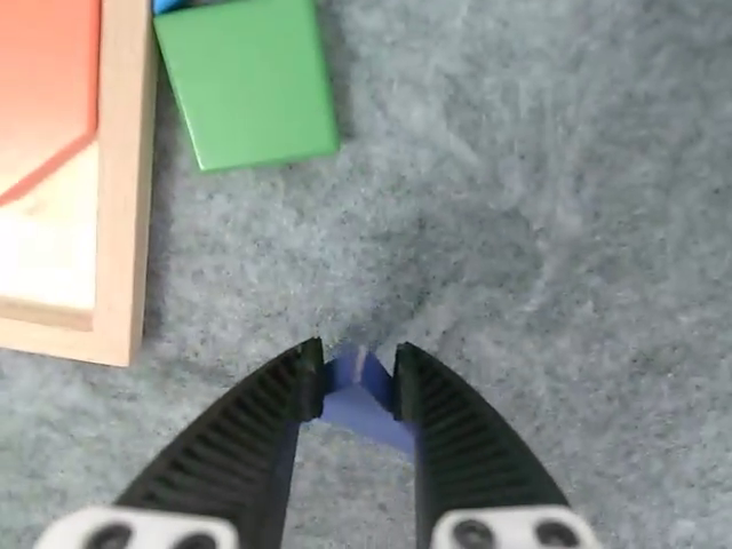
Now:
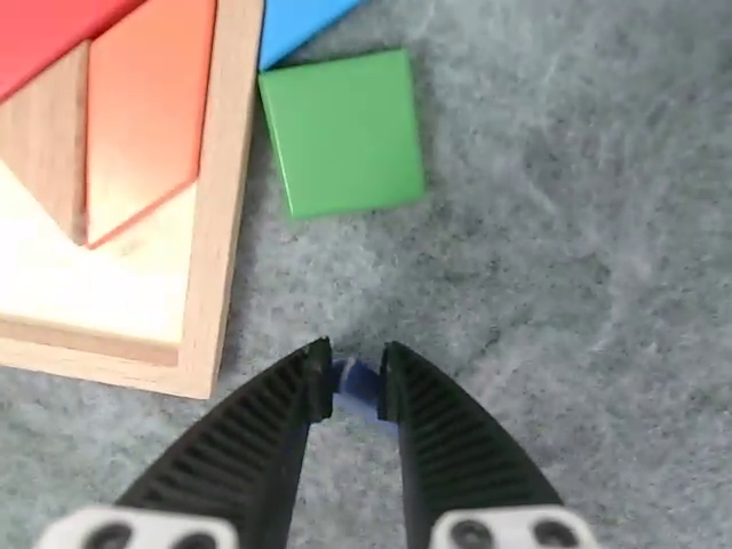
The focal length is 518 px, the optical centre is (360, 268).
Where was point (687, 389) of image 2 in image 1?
[629, 351]
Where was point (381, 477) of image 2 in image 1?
[318, 448]
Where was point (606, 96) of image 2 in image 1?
[525, 39]
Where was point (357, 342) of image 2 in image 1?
[284, 306]
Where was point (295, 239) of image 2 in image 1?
[211, 198]
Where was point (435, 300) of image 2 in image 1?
[361, 261]
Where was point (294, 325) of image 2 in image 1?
[216, 289]
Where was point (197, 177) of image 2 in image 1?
[97, 129]
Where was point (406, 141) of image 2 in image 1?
[315, 87]
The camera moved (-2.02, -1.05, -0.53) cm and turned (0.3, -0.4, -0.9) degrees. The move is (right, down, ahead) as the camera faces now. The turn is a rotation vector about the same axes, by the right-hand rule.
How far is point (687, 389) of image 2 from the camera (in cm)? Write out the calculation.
Match in image 1: (629, 351)
Lens distortion: small
With the camera's turn undone = (629, 351) rotated by (-0.3, 0.4, 0.9) degrees = (632, 358)
Parallax in x = 632 − 687 = -55 px
Pixels from centre = 632 − 360 = 272 px
Depth = (focal length × move right − pixels from centre × move ahead) ÷ parallax = (518 × (-2.02) − 272 × (-0.53)) ÷ (-55) = (-1046.36 − (-144.16)) ÷ (-55) = -902.2 ÷ (-55) = 16.4 cm
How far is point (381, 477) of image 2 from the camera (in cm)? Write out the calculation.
Match in image 1: (318, 448)
Lens distortion: small
With the camera's turn undone = (318, 448) rotated by (-0.3, 0.4, 0.9) degrees = (319, 450)
Parallax in x = 319 − 381 = -62 px
Pixels from centre = 319 − 360 = -41 px
Depth = (focal length × move right − pixels from centre × move ahead) ÷ parallax = (518 × (-2.02) − (-41) × (-0.53)) ÷ (-62) = (-1046.36 − 21.73) ÷ (-62) = -1068.09 ÷ (-62) = 17.2 cm
